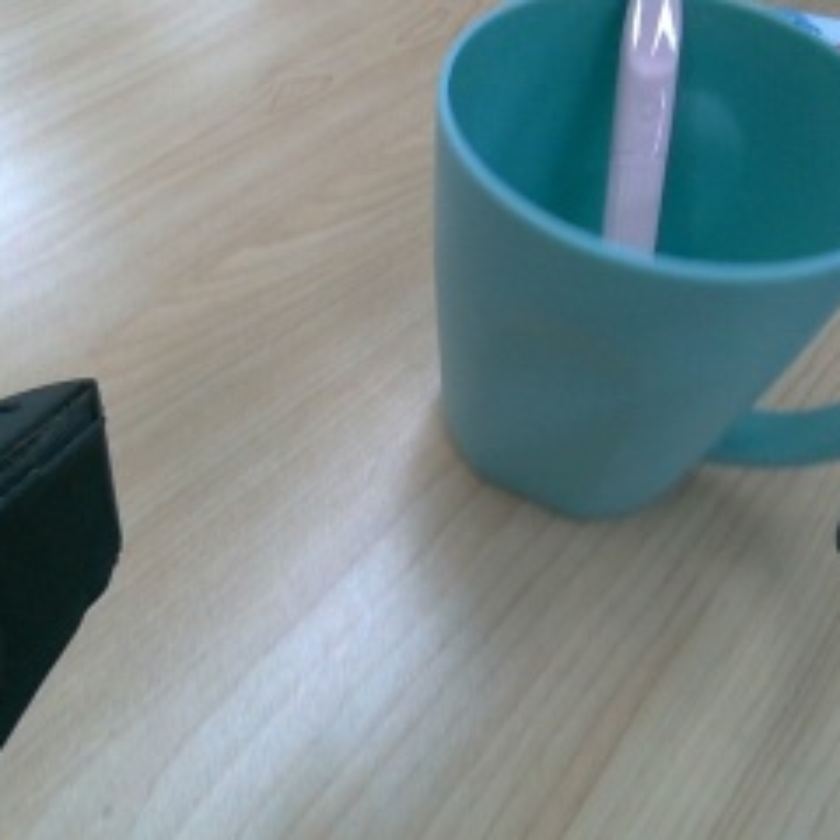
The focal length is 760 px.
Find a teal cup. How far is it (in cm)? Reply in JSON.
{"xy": [617, 348], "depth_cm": 13.2}
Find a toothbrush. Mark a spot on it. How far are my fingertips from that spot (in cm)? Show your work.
Where the fingertips would meet: pixel (498, 433), depth ≈ 11.2 cm
Toothbrush: pixel (649, 134), depth ≈ 15.9 cm
Forward = object depth - fingertip depth = 15.9 - 11.2 = 4.7 cm
Right of the fingertips ≈ 3.6 cm
Down from the fingertips ≈ -6.2 cm
Total distance = √(forward² + right² + down²) = √(4.7² + 3.6² + (-6.2)²) = 8.6 cm
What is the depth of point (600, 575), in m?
0.195
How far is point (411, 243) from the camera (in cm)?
25.6
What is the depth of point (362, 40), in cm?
32.1
